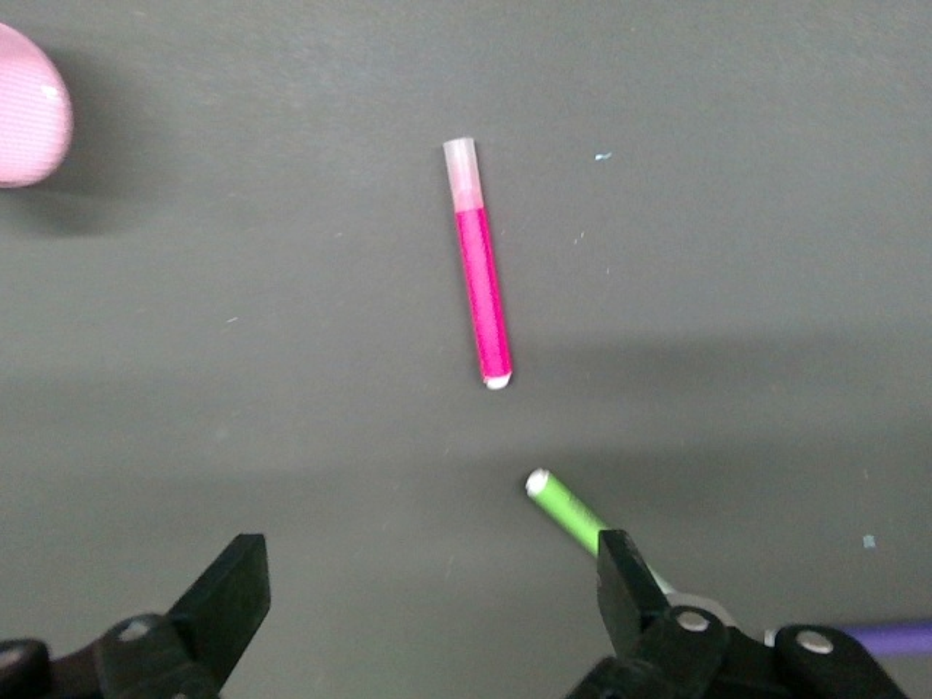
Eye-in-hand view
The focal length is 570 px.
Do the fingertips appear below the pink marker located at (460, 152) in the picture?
Yes
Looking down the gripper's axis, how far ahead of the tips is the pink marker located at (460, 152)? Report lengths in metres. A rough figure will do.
0.14 metres
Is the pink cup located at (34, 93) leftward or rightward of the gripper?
Left
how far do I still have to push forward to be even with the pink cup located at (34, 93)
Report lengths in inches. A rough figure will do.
5 inches
